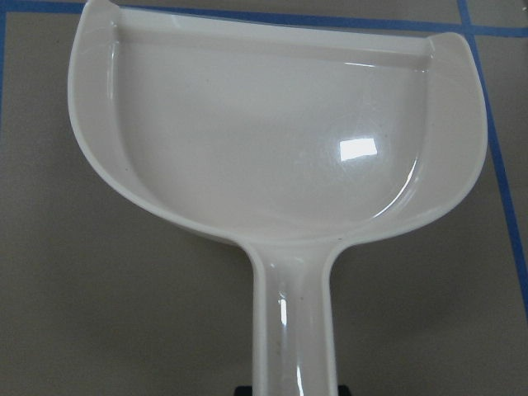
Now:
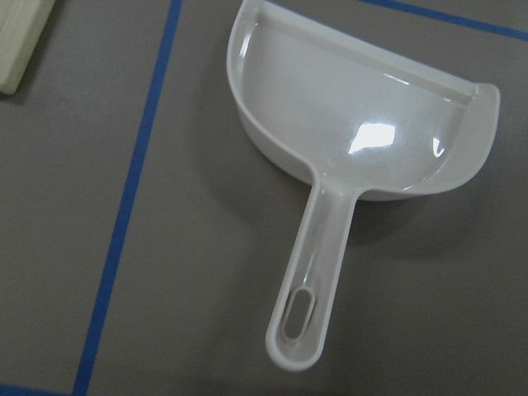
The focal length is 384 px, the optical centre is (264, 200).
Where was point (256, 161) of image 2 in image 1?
[146, 246]
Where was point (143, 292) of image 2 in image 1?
out of view
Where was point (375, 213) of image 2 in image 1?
hidden
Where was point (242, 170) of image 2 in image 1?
[130, 262]
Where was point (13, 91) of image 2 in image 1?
out of view
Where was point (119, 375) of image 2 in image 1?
out of view
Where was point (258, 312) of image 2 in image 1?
out of view
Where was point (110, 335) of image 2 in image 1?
out of view
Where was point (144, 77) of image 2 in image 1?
out of view
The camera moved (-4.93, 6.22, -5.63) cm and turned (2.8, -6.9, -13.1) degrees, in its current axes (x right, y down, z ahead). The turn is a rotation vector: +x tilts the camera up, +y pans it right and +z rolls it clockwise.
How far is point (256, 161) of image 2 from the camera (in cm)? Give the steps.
Match in image 1: (146, 246)
Lens distortion: small
Corrected for the turn = (146, 246) rotated by (-2.8, 6.9, 13.1) degrees = (185, 241)
Parallax in y = 241 - 161 = 80 px
Pixels from centre = 241 - 200 = 41 px
Depth = (focal length * move down - pixels from centre * move ahead) / parallax = (384 * 6.22 - 41 * (-5.63)) / 80 = (2388.48 - (-230.83)) / 80 = 2619.31 / 80 = 32.7 cm
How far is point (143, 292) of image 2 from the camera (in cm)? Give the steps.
Match in image 1: out of view, so can't triangulate
Estimated depth ≈ 29.2 cm
